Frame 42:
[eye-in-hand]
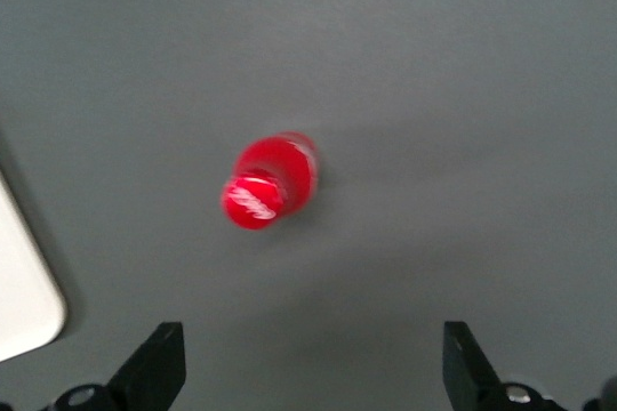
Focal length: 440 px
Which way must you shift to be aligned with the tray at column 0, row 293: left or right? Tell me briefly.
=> Pretty sure it's left.
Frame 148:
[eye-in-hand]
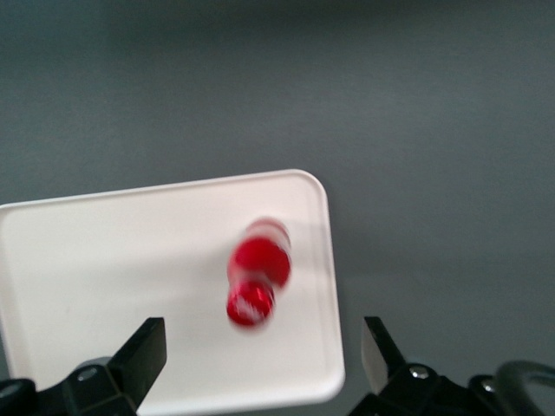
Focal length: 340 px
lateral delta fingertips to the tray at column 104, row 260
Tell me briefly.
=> My estimate is 19 cm to the left.
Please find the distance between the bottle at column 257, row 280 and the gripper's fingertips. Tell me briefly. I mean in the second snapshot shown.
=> About 5 cm.
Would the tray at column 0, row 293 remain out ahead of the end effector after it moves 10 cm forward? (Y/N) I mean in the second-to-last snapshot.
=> Y
